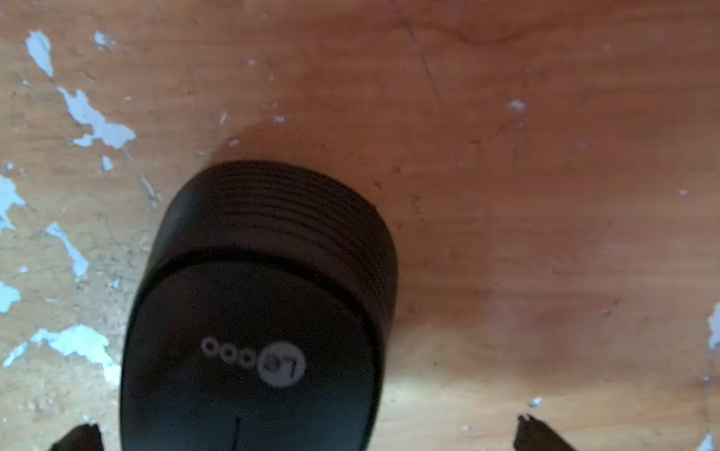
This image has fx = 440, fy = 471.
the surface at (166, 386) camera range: 0.086 m
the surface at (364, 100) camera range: 0.104 m
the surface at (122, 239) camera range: 0.109 m
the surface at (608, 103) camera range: 0.107 m
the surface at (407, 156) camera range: 0.108 m
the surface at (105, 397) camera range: 0.121 m
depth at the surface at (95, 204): 0.107 m
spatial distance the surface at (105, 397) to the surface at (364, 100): 0.107 m
